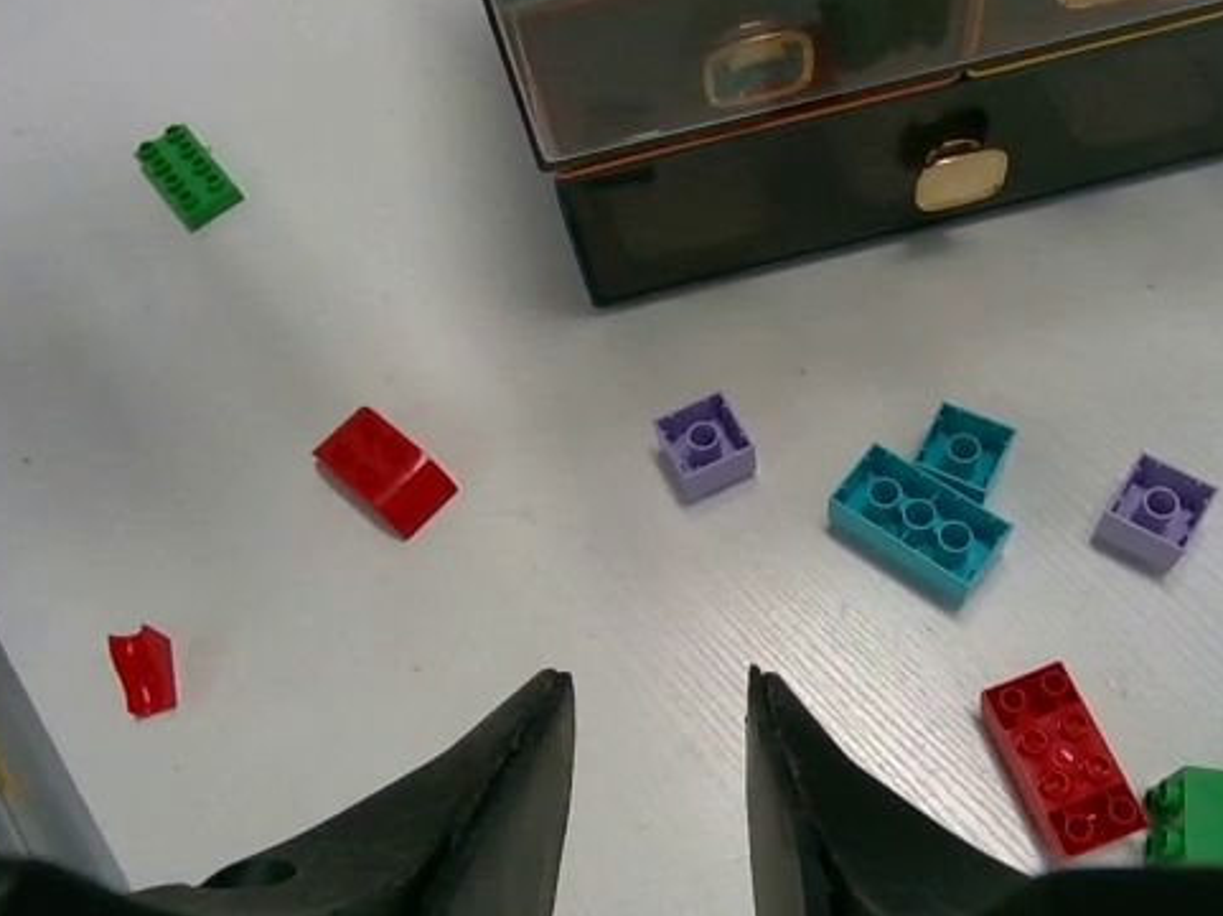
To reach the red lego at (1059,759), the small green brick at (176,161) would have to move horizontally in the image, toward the right.
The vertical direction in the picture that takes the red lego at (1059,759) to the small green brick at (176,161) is up.
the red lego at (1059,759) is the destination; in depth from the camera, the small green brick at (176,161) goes closer
